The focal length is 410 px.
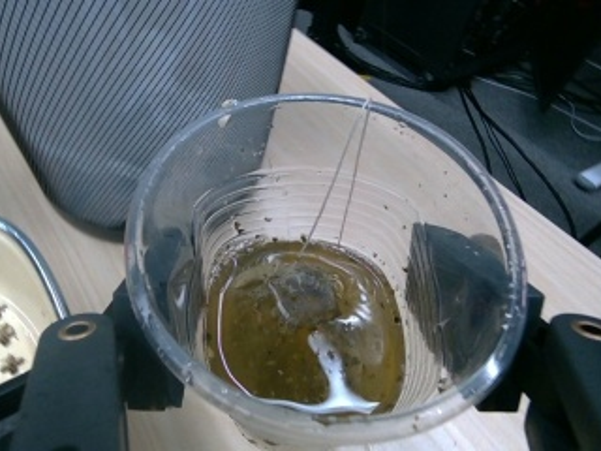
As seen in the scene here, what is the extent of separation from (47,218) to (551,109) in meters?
1.97

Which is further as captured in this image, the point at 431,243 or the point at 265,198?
the point at 265,198

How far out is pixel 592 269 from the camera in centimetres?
36.2

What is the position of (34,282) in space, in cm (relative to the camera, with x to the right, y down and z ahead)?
(-9.4, 2.0, 13.8)

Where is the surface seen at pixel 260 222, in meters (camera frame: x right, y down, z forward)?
(-0.016, -0.001, 0.155)

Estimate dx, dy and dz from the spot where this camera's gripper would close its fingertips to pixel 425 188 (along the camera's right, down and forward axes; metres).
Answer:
(0.034, -0.017, 0.004)

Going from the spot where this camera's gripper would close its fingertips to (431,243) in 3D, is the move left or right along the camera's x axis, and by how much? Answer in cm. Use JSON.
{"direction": "right", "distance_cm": 3.7}

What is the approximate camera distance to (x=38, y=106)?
0.22m

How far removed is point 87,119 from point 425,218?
202 millimetres

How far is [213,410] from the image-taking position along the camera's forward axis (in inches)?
9.36

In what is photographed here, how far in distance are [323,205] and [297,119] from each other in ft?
0.14

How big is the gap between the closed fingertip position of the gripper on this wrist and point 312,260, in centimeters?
5.1

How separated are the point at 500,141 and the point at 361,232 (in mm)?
1611

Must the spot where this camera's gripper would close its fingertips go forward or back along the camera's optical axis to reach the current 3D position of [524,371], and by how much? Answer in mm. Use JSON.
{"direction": "back", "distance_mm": 38}

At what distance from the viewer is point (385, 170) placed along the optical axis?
0.419ft

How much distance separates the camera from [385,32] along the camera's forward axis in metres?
1.72

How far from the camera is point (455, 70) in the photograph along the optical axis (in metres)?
1.70

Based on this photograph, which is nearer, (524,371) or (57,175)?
(524,371)

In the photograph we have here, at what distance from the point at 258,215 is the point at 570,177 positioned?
164.5 cm

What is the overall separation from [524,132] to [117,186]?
67.30 inches

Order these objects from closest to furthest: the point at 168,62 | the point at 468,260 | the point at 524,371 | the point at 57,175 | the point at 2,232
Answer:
the point at 524,371
the point at 468,260
the point at 2,232
the point at 168,62
the point at 57,175

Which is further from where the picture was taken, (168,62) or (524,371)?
(168,62)

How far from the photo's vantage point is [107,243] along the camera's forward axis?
29.6 centimetres

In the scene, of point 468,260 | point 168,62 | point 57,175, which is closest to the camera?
point 468,260

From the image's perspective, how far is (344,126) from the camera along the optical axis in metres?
0.12

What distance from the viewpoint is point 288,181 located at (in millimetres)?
144

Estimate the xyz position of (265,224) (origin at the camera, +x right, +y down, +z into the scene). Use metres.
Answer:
(-0.014, 0.000, 0.157)
